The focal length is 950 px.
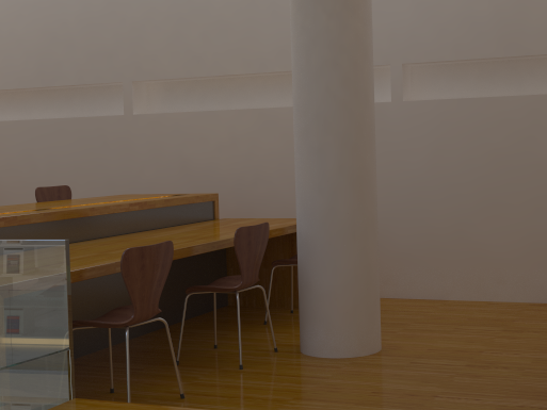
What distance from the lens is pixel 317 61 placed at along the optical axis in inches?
186

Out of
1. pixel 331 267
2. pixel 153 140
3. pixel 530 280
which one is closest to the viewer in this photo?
pixel 331 267

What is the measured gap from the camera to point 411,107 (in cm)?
650

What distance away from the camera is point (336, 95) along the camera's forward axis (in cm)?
472

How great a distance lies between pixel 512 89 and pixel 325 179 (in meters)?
2.25

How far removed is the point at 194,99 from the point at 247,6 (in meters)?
0.91

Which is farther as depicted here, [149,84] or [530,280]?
[149,84]

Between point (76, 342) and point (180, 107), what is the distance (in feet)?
9.52

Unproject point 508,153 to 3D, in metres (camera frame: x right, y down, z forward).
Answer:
(1.57, -0.34, 6.24)

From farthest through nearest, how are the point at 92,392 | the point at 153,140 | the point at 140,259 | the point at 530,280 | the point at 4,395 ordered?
1. the point at 153,140
2. the point at 530,280
3. the point at 92,392
4. the point at 140,259
5. the point at 4,395

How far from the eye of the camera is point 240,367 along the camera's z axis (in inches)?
182

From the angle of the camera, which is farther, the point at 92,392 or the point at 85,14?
the point at 85,14

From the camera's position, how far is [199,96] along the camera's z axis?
24.4ft

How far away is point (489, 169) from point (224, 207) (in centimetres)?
203

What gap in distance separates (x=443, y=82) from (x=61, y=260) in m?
3.99

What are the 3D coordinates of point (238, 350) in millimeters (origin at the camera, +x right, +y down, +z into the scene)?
(-186, 778, 5074)

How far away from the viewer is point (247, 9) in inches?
275

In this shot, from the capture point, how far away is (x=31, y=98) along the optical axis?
8.11 meters

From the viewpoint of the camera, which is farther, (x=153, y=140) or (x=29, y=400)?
(x=153, y=140)

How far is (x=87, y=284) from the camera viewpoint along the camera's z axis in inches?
202

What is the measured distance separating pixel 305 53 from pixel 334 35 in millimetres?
175

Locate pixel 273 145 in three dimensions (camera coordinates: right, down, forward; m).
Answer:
(0.00, -0.44, 6.96)

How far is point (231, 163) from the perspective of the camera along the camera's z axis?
23.3ft
